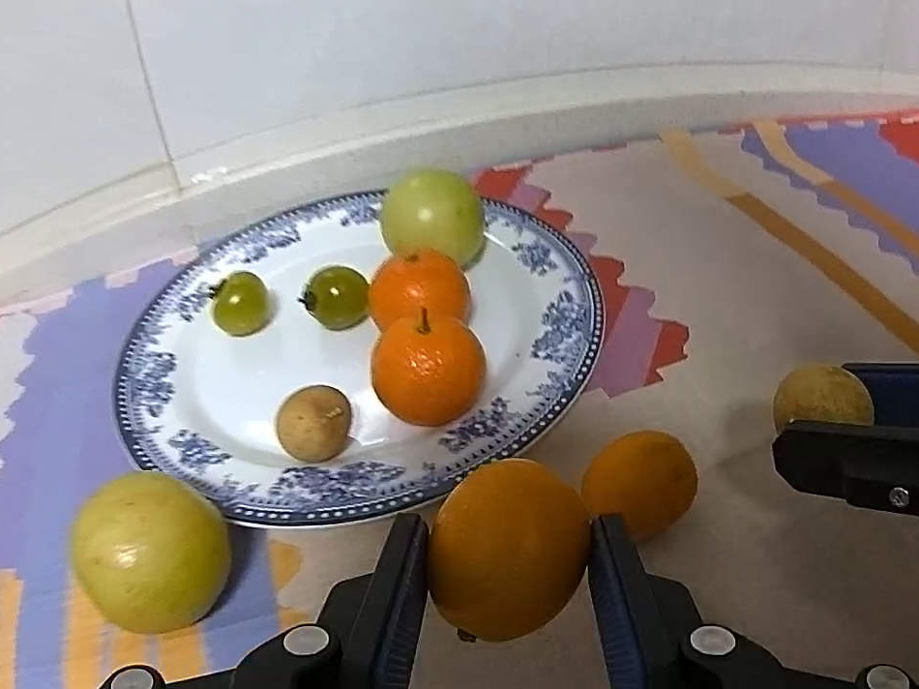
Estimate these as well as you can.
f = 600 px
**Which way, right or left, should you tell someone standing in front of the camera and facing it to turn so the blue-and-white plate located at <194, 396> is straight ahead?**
Right

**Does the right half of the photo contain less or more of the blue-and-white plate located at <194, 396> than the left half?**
Less

